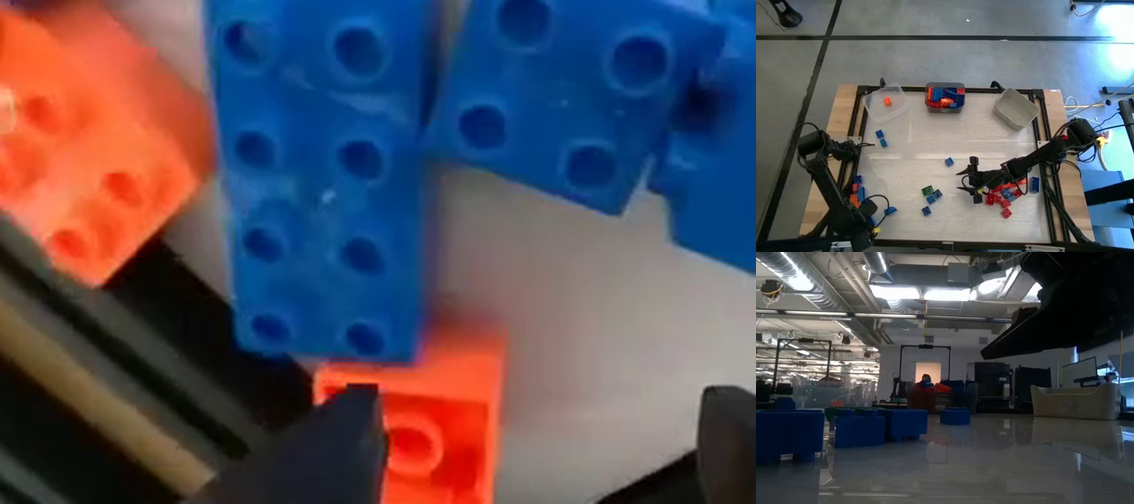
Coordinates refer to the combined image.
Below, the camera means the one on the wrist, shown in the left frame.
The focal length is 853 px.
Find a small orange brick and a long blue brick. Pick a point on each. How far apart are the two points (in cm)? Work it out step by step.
Small orange brick: at (436, 440), depth ≈ 14.5 cm
Long blue brick: at (326, 150), depth ≈ 12.2 cm
Gap in the image plane ≈ 4.8 cm
Depth gap = 14.5 - 12.2 = 2.3 cm
Distance = sqrt(gap in the image plane^2 + depth gap^2) = sqrt(4.8^2 + 2.3^2) = 5.3 cm
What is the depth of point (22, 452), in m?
0.175
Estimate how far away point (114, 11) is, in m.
0.143
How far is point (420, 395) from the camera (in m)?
0.143
